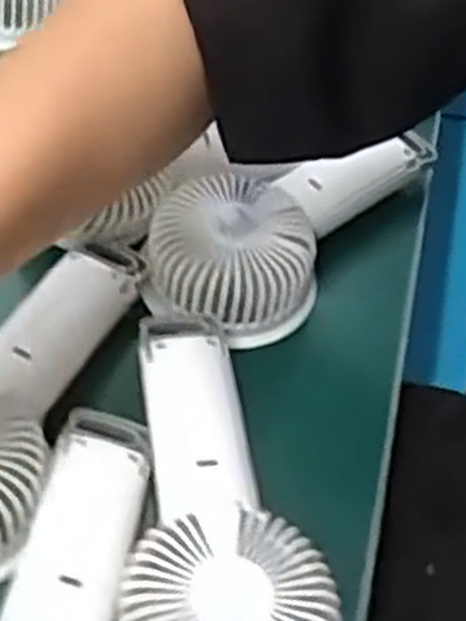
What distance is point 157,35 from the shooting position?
353mm

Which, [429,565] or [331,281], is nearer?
[429,565]

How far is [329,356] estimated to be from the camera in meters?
0.482

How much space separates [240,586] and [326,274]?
196mm

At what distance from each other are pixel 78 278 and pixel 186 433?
0.310 feet

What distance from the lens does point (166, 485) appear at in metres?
0.385

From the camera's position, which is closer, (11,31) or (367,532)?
(367,532)

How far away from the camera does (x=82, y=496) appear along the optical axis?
0.382m

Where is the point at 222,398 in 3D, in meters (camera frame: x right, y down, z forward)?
(-0.005, 0.038, 0.418)

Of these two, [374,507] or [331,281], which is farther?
[331,281]

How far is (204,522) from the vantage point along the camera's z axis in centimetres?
37.6

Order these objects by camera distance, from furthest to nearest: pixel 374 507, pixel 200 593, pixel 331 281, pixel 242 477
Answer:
pixel 331 281 > pixel 374 507 > pixel 242 477 > pixel 200 593

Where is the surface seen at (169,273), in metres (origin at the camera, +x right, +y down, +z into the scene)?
(-0.031, -0.018, 0.462)

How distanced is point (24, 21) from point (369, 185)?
0.695 feet

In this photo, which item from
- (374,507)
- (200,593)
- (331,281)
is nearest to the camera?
(200,593)

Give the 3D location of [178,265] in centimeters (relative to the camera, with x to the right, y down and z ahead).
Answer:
(-2.7, -2.2, 46.1)

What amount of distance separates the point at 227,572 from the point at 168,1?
216 millimetres

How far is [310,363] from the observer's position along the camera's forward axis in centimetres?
47.6

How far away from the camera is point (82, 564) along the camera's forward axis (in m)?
0.361

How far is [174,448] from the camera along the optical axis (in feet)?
1.300

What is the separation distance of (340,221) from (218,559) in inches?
8.20

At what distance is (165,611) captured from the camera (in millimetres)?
349

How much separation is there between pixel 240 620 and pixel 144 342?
0.451 ft
